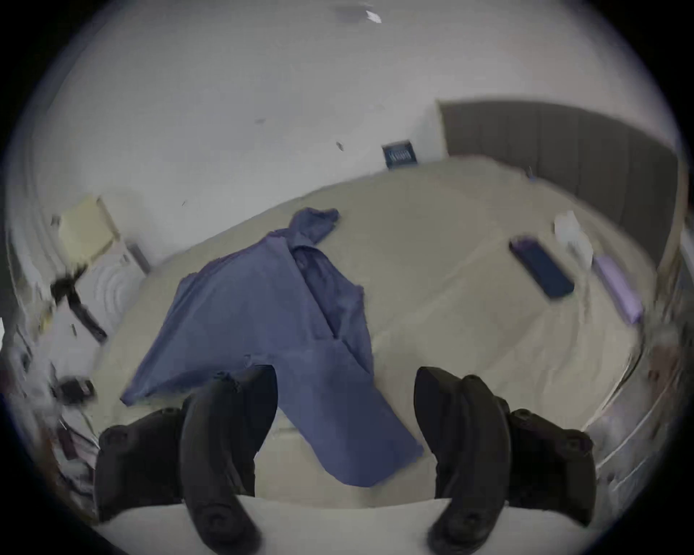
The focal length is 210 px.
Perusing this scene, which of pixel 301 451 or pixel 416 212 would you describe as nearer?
pixel 301 451

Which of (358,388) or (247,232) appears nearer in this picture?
(358,388)

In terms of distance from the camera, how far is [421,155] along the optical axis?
100.7 centimetres

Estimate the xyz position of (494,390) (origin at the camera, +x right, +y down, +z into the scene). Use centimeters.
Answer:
(16.6, 12.7, 17.0)

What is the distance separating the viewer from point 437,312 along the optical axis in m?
0.273

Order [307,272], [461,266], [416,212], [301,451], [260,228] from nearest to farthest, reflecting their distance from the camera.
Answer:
[301,451] → [461,266] → [307,272] → [416,212] → [260,228]

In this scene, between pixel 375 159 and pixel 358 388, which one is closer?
pixel 358 388

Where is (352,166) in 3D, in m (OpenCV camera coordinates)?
(0.031, -0.606, 1.008)

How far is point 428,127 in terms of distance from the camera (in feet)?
2.976

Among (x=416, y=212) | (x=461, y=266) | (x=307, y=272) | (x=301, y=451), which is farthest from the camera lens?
(x=416, y=212)

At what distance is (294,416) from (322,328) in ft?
0.421

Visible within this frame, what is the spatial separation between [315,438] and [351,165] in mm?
1140

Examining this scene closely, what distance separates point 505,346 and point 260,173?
118.8 centimetres

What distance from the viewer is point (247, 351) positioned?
304 millimetres

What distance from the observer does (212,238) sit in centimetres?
103.1

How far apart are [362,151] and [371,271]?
890 millimetres

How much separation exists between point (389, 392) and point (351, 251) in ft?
1.000

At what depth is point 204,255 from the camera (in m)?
0.796

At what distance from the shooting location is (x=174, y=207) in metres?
0.931

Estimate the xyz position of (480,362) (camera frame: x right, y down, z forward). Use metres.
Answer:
(0.161, 0.102, 0.201)

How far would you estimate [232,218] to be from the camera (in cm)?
106.0

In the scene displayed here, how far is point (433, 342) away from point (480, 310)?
0.087 metres

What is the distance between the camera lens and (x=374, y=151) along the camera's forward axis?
0.973 metres
